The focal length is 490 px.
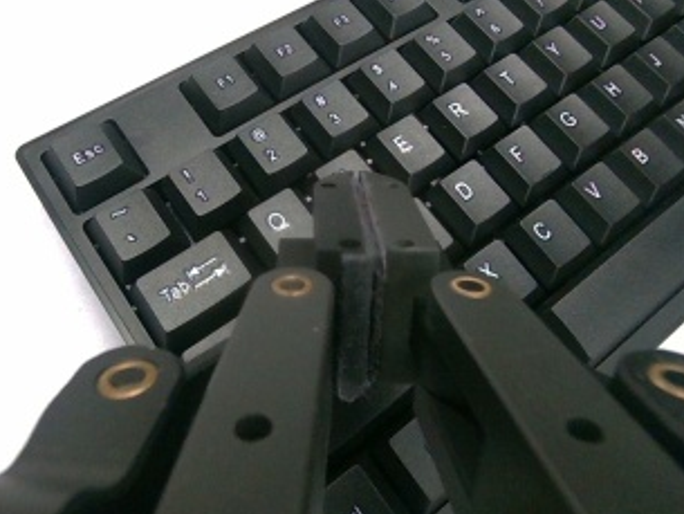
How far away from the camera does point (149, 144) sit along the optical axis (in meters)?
0.117

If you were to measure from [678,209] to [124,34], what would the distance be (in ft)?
0.550

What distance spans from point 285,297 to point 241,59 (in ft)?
0.274

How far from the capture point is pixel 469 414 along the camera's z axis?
0.234 ft

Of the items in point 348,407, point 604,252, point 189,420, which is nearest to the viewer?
point 189,420

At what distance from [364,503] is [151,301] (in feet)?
0.193

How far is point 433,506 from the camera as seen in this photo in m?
0.095

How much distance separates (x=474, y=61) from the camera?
0.445 ft

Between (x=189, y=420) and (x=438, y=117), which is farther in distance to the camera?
(x=438, y=117)

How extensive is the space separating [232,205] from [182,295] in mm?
24

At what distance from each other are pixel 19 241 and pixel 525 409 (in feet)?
0.410

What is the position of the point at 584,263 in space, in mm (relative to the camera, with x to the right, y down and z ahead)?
(59, 2, 121)

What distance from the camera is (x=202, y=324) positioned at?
4.00 inches

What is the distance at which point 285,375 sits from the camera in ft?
0.196

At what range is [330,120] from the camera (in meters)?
0.121

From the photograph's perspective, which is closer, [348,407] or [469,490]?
[469,490]

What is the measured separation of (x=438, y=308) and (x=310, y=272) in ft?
0.070

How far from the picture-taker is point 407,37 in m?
0.138

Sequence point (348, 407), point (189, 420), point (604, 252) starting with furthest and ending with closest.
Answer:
point (604, 252) > point (348, 407) > point (189, 420)

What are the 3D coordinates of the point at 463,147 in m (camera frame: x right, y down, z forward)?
(0.031, -0.028, 0.125)

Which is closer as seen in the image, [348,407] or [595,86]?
[348,407]

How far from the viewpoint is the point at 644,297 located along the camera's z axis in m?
0.117

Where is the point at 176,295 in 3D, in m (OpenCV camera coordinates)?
(-0.035, 0.008, 0.101)
